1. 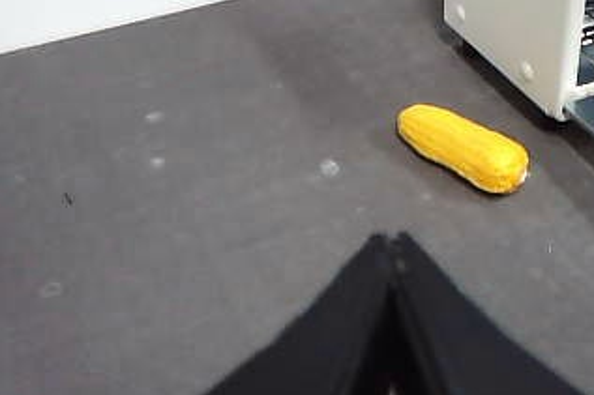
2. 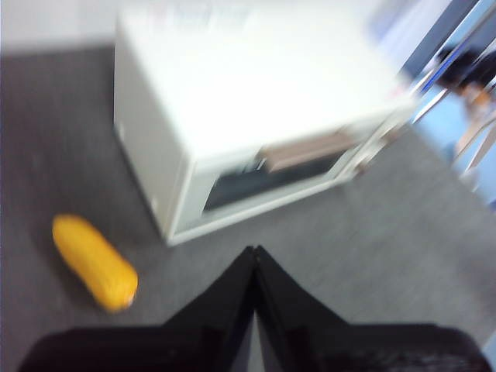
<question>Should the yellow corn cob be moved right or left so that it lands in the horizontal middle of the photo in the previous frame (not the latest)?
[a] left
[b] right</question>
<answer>a</answer>
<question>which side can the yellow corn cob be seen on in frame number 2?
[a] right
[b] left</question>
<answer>b</answer>
